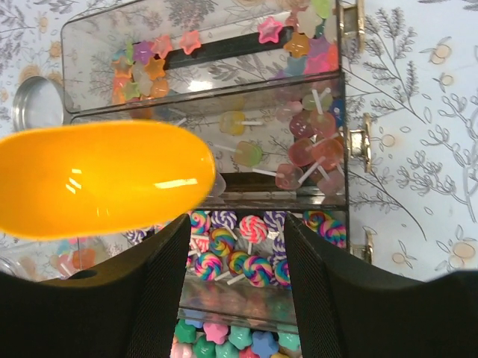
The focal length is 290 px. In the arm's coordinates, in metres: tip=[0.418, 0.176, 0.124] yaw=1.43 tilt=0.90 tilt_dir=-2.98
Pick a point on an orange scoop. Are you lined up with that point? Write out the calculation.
Orange scoop: pixel (112, 177)
Where the gripper would land, going straight down: (282, 201)
Offset right in the image ~ -0.068 m
Offset up in the image ~ 0.022 m
Image right, in the arm's axes = (cos(yaw), sin(yaw)) = (cos(1.43), sin(1.43)) = (0.140, 0.990)
Image up, in the arm's axes = (-sin(yaw), cos(yaw)) = (-0.990, 0.140)
Move = offset right * image right + offset up * image up = -0.068 * (0.140, 0.990) + 0.022 * (-0.990, 0.140) = (-0.031, -0.064) m
Target = tip + move = (0.418, 0.176) + (-0.031, -0.064) = (0.387, 0.112) m
Length of the move = sqrt((-0.031)**2 + (-0.064)**2) = 0.071 m
Lined up (within 0.02 m)? 0.071 >= 0.02, so no
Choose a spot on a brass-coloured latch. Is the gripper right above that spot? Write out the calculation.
Brass-coloured latch: pixel (352, 14)
Where the gripper would land, going straight down: (282, 201)
Offset right in the image ~ 0.055 m
Offset up in the image ~ 0.126 m
Image right, in the arm's axes = (cos(yaw), sin(yaw)) = (cos(1.43), sin(1.43)) = (0.140, 0.990)
Image up, in the arm's axes = (-sin(yaw), cos(yaw)) = (-0.990, 0.140)
Move = offset right * image right + offset up * image up = 0.055 * (0.140, 0.990) + 0.126 * (-0.990, 0.140) = (-0.117, 0.072) m
Target = tip + move = (0.418, 0.176) + (-0.117, 0.072) = (0.301, 0.248) m
Length of the move = sqrt((-0.117)**2 + 0.072**2) = 0.137 m
Lined up (within 0.02 m)? 0.137 >= 0.02, so no
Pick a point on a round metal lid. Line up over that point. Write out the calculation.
Round metal lid: pixel (37, 108)
Where the gripper would land, going straight down: (282, 201)
Offset right in the image ~ -0.300 m
Offset up in the image ~ 0.103 m
Image right, in the arm's axes = (cos(yaw), sin(yaw)) = (cos(1.43), sin(1.43)) = (0.140, 0.990)
Image up, in the arm's axes = (-sin(yaw), cos(yaw)) = (-0.990, 0.140)
Move = offset right * image right + offset up * image up = -0.300 * (0.140, 0.990) + 0.103 * (-0.990, 0.140) = (-0.144, -0.283) m
Target = tip + move = (0.418, 0.176) + (-0.144, -0.283) = (0.274, -0.107) m
Length of the move = sqrt((-0.144)**2 + (-0.283)**2) = 0.318 m
Lined up before the move (within 0.02 m)? 0.318 >= 0.02, so no
